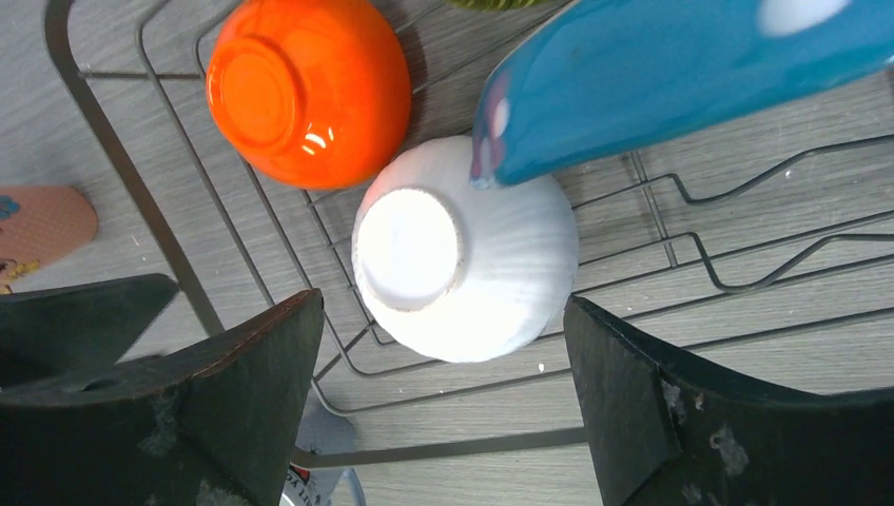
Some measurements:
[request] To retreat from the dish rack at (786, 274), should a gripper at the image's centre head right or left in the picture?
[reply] left
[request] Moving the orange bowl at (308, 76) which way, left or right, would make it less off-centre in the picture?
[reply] right
